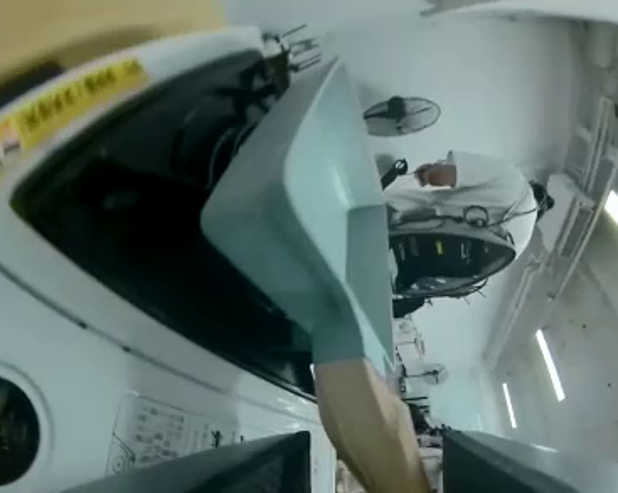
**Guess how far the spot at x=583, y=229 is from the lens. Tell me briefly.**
Looking through the camera, the spot at x=583, y=229 is about 184.6 centimetres away.

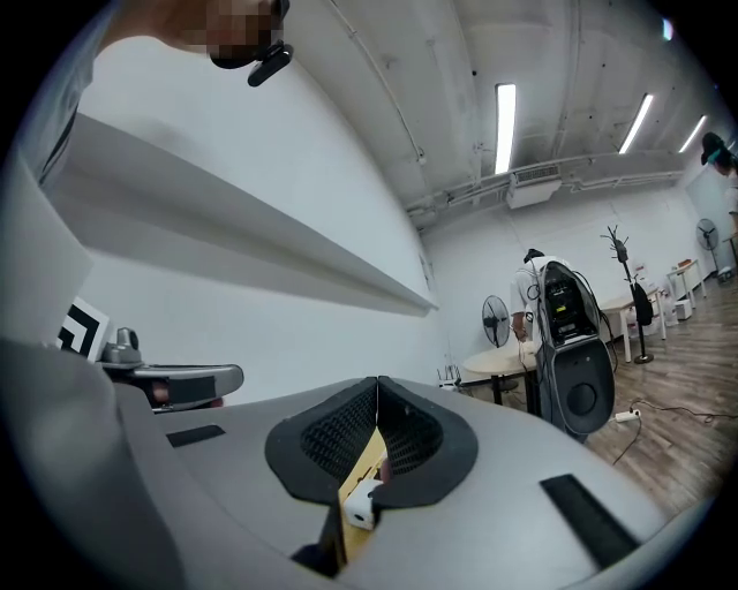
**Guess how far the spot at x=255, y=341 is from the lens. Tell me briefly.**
Looking through the camera, the spot at x=255, y=341 is about 40.0 centimetres away.

